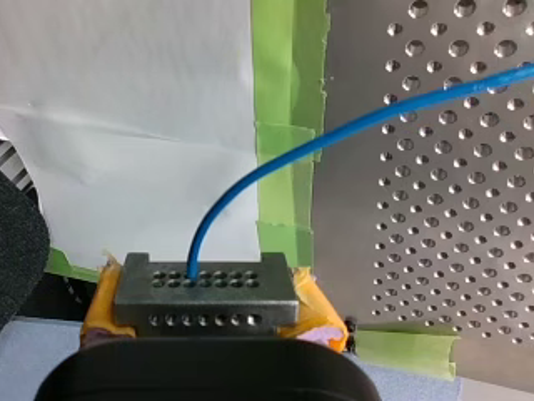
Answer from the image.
Please estimate the real-world length of the green tape at x=413, y=353, taking its longest visible dimension. Reply in plain English.
The maximum extent of the green tape at x=413, y=353 is roughly 8cm.

Depth estimate for the green tape at x=413, y=353, please. Reply in plain English.
From the viewpoint of this photo, the green tape at x=413, y=353 is 41cm away.

